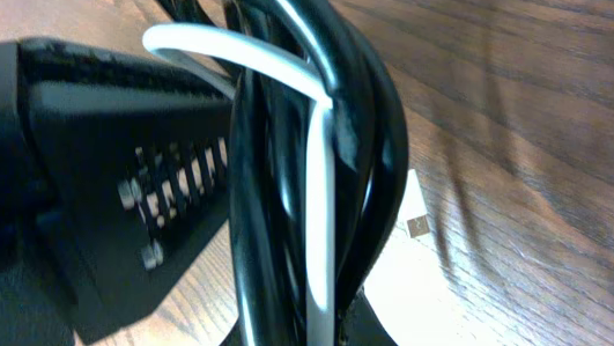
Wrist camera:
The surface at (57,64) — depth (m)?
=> 0.103 m
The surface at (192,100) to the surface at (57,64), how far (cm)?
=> 3.9 cm
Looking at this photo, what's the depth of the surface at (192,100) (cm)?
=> 10.8 cm
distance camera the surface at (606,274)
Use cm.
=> 14.1 cm
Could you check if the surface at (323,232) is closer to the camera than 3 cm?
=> No
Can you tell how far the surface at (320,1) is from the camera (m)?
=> 0.062 m
